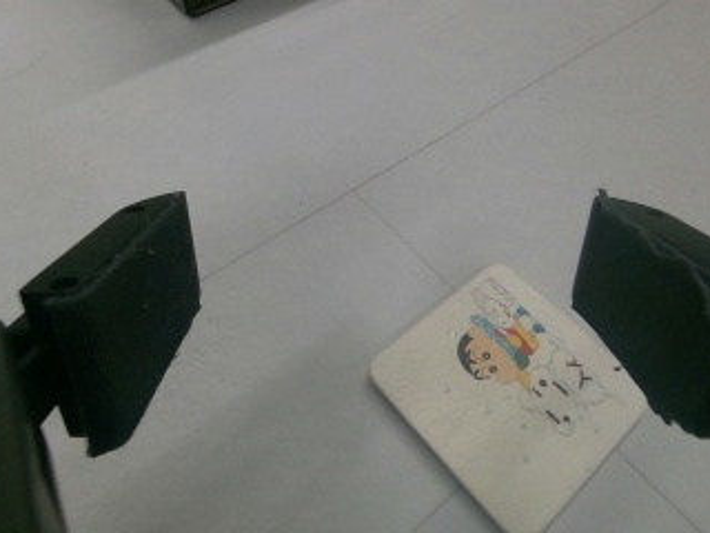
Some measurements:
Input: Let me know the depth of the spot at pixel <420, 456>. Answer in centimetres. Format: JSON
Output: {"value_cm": 12.4}
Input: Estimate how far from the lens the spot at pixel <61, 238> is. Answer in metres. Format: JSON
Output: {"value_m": 0.158}
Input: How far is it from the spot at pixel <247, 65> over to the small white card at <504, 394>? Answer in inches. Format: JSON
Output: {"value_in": 6.7}
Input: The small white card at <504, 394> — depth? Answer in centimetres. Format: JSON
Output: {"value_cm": 12.8}
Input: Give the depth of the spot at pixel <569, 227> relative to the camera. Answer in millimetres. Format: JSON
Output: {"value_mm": 166}
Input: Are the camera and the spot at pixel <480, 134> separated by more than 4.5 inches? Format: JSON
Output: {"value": true}
